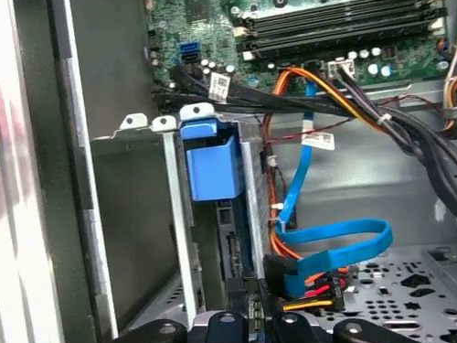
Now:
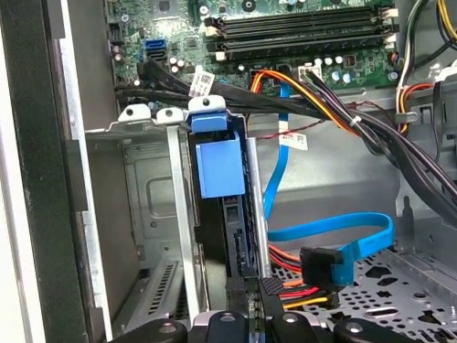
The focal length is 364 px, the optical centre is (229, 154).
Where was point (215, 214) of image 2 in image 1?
[210, 216]
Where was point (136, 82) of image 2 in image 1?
[171, 85]
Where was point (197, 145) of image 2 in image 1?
[189, 151]
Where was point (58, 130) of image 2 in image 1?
[66, 139]
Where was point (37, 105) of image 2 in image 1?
[49, 118]
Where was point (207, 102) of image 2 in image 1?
[197, 110]
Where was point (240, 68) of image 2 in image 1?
[270, 66]
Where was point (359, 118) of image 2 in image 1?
[389, 116]
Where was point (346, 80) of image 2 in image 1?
[386, 73]
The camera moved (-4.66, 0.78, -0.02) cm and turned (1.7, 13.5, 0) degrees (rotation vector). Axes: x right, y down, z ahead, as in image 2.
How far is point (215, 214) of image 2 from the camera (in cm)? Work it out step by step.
Same point in image 1: (210, 216)
Lens distortion: small
Corrected for the turn = (210, 216) rotated by (-1.7, -13.5, 0) degrees = (121, 230)
Shift in x = 121 − 215 = -94 px
Pixels from centre = 121 − 229 = -108 px
Depth = (focal length × move right − pixels from centre × move ahead) / shift = (364 × (-4.66) − (-108) × (-0.02)) / (-94) = (-1696.24 − 2.16) / (-94) = -1698.4 / (-94) = 18.1 cm
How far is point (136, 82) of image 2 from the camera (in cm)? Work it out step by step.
Same point in image 1: (171, 85)
Lens distortion: small
Corrected for the turn = (171, 85) rotated by (-1.7, -13.5, 0) degrees = (78, 92)
Shift in x = 78 − 136 = -58 px
Pixels from centre = 78 − 229 = -151 px
Depth = (focal length × move right − pixels from centre × move ahead) / shift = (364 × (-4.66) − (-151) × (-0.02)) / (-58) = (-1696.24 − 3.02) / (-58) = -1699.26 / (-58) = 29.3 cm
